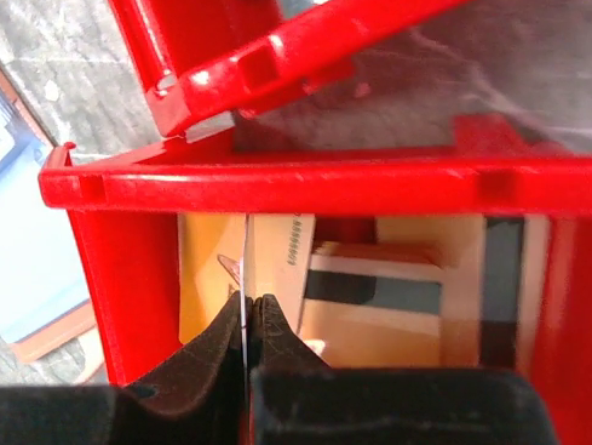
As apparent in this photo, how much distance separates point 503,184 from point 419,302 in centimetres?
8.8

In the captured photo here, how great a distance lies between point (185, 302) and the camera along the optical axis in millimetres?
199

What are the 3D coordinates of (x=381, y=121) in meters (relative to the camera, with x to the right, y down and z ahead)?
(0.029, -0.034, 0.167)

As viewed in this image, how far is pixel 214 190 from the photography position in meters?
0.11

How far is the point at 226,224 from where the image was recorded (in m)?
0.18

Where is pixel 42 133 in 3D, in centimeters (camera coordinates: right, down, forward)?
(-11.2, -3.9, 20.6)

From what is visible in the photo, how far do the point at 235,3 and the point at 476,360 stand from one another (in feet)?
0.49

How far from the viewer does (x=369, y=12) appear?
0.277 ft

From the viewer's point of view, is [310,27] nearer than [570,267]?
Yes

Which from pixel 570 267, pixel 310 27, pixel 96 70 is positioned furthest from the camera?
pixel 96 70

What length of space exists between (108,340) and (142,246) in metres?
0.04

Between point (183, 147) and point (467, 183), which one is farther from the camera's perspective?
point (183, 147)

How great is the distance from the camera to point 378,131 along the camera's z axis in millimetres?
168

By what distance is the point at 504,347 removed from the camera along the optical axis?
0.557ft

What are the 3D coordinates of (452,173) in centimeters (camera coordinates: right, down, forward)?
(2.9, -0.9, 8.9)

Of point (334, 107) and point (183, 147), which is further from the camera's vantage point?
point (334, 107)

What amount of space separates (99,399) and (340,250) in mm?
144

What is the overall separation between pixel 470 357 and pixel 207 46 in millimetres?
140

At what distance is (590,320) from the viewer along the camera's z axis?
0.12 meters

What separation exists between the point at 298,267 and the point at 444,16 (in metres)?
0.10

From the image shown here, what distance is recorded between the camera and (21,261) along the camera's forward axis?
221 mm

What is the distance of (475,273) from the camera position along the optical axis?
16.6 cm

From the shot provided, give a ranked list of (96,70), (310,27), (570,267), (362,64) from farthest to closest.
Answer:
(96,70) → (362,64) → (570,267) → (310,27)
